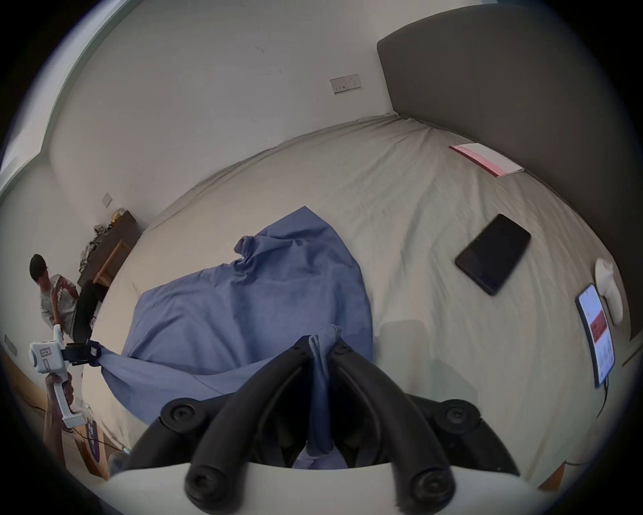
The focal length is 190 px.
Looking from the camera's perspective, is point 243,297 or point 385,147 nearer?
point 243,297

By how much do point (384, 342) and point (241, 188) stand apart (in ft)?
2.340

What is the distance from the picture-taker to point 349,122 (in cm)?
94.8

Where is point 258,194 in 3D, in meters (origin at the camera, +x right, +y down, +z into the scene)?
(-0.204, -0.202, 0.568)

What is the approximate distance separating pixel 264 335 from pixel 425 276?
9.09 inches

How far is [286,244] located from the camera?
1.050 ft

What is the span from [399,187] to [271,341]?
1.236 feet

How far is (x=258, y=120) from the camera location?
0.913 metres

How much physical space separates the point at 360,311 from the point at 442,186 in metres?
0.323

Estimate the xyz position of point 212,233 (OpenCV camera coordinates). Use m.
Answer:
(-0.323, -0.073, 0.503)

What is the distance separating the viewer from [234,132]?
3.073 ft

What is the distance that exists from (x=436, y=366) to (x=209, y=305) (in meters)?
0.353

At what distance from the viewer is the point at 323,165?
0.565m

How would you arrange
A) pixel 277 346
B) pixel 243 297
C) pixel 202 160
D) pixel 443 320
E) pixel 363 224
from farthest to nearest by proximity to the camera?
pixel 202 160
pixel 363 224
pixel 243 297
pixel 277 346
pixel 443 320

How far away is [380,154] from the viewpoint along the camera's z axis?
509 mm

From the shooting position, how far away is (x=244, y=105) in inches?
32.49

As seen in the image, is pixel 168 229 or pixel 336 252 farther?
pixel 168 229

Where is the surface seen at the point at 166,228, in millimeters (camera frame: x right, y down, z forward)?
(-816, -157, 781)

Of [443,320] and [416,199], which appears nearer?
[443,320]

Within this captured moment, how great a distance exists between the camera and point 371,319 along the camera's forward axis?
217 millimetres

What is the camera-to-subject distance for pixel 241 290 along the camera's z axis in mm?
296

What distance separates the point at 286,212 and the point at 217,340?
309 millimetres

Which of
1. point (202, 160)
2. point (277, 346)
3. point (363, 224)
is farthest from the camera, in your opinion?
point (202, 160)
